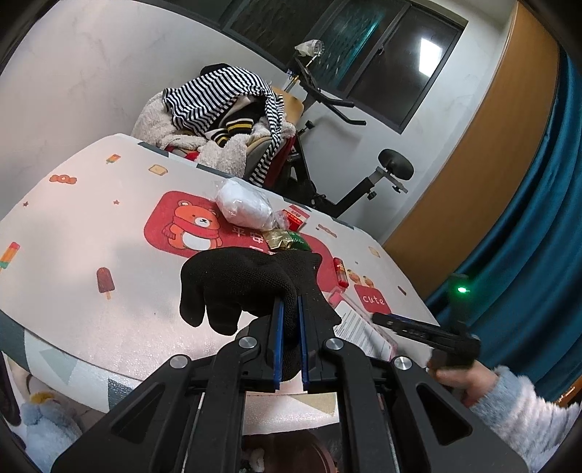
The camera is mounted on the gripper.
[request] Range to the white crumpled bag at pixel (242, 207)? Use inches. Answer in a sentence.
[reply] It's roughly 14.8 inches from the lens.
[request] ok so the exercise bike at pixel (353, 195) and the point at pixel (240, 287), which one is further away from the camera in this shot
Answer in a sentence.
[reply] I think the exercise bike.
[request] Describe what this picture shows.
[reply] A gripper reaches toward a piece of dark fabric over a printed surface scattered with small packets, with an exercise bike and a pile of clothes in the background.
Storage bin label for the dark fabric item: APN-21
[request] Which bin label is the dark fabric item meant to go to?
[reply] APN-21
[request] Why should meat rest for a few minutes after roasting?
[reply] Resting helps the meat keep more of its juices when it is cut.
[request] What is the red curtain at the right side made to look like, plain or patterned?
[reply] The curtain is blue, and looks plain.
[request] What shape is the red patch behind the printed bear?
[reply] It looks like a rectangle with rounded corners.
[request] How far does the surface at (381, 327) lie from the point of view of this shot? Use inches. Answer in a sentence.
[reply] It's 15.3 inches away.
